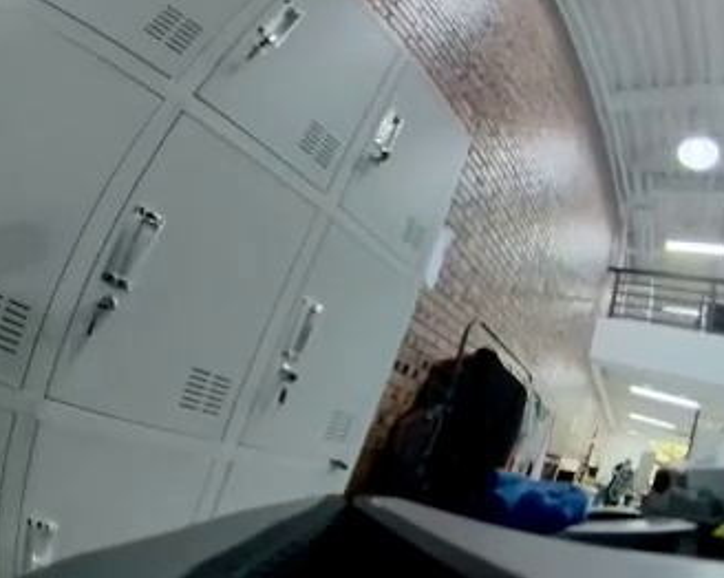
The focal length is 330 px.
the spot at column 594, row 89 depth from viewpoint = 322.9 centimeters
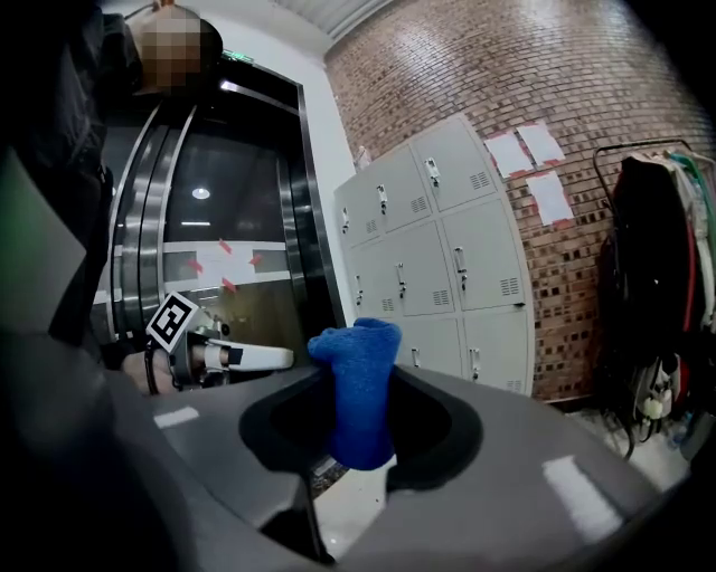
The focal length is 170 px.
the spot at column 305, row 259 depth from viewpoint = 100.6 centimeters
